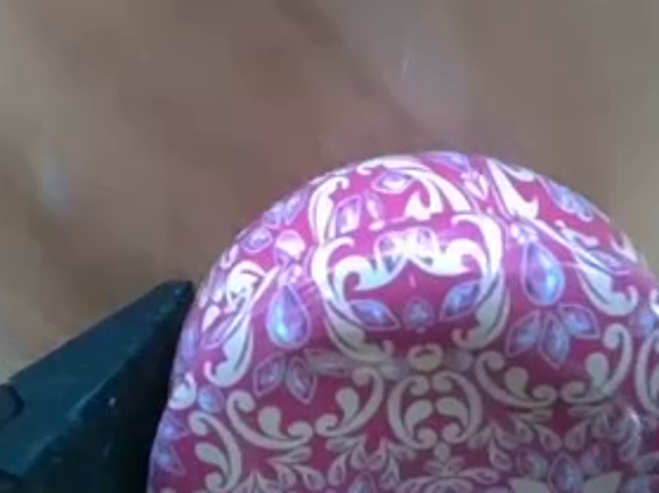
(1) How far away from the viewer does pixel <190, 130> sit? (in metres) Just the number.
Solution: 0.105
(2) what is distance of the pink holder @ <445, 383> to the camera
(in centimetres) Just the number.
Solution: 6.9
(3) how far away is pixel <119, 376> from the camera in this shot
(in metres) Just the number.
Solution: 0.079
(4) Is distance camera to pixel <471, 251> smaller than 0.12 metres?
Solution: Yes
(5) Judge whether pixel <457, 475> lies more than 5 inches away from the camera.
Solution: No
